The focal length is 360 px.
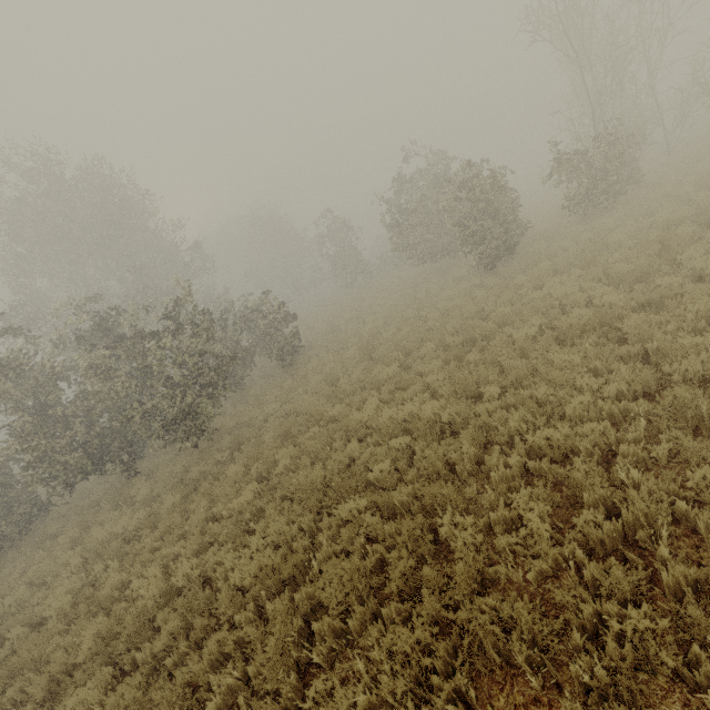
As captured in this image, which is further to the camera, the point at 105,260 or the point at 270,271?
the point at 270,271

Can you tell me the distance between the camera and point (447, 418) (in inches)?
295

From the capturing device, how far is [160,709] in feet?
15.2

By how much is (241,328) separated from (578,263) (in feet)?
46.5

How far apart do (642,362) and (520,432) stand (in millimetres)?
2962

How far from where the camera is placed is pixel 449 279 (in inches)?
755

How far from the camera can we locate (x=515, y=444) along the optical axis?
237 inches

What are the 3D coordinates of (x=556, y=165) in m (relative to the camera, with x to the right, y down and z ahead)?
(9.37, -8.80, 16.52)

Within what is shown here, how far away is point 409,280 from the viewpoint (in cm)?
2289

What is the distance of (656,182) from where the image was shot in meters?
15.8

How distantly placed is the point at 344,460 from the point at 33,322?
22.2 metres

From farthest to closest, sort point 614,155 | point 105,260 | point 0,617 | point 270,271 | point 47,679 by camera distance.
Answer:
1. point 270,271
2. point 105,260
3. point 614,155
4. point 0,617
5. point 47,679

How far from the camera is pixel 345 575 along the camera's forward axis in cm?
476

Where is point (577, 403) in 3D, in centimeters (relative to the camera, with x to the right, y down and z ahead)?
(371, 81, 592)

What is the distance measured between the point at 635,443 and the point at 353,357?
35.0ft

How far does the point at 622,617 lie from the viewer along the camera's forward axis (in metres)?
3.38

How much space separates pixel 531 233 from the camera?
19.9 meters

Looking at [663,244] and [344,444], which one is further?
[663,244]

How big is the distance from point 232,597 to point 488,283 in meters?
13.0

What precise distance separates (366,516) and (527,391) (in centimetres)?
398

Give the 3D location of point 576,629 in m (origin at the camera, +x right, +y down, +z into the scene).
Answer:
(2.19, 2.72, 3.51)

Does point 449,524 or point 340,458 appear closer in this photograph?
point 449,524

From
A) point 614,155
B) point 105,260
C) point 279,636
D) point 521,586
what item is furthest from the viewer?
point 105,260
